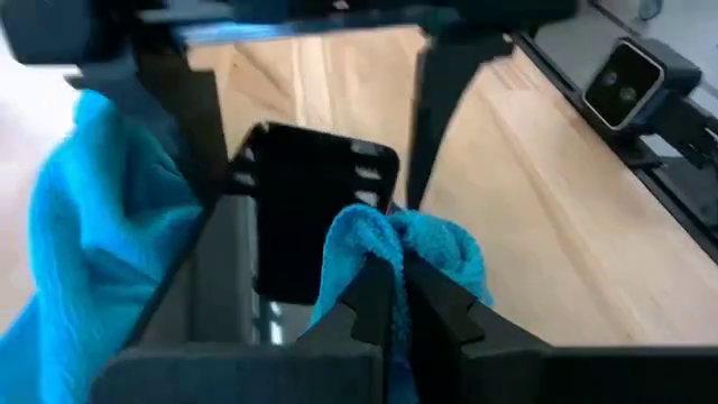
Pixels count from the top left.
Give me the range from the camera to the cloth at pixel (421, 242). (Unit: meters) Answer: About 0.099 meters.
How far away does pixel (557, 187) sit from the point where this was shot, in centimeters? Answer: About 22.6 centimeters.
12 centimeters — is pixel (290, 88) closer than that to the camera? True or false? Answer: False.
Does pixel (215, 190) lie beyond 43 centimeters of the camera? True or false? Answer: False.
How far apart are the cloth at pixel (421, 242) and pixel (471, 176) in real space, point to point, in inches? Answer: About 5.5 inches.
